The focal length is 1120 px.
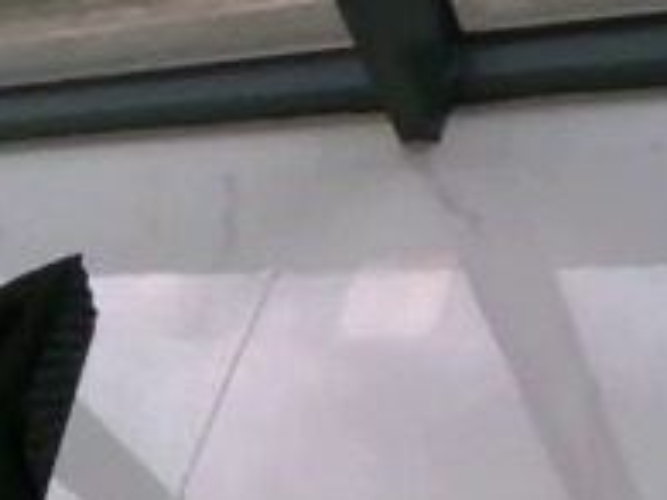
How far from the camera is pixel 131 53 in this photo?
1.82m

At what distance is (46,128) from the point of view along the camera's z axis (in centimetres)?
192.7

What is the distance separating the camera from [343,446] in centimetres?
131.3

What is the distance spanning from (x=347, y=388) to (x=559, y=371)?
264 millimetres

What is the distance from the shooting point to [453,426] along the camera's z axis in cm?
127.3

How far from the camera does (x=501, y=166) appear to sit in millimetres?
1515

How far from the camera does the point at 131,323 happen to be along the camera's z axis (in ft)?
5.22

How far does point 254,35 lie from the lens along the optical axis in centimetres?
170.9

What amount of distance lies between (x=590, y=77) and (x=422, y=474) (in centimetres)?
60.8

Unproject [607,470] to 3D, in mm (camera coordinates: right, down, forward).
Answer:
(290, 235, 1162)

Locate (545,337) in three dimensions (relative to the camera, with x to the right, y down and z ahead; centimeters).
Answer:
(25.0, 10.4, 130.8)

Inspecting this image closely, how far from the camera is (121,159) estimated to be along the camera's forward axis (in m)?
1.85

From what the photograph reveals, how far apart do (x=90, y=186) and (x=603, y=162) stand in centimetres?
83.2

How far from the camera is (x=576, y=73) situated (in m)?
1.52

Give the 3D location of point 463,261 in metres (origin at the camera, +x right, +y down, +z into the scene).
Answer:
(0.167, 0.016, 1.432)
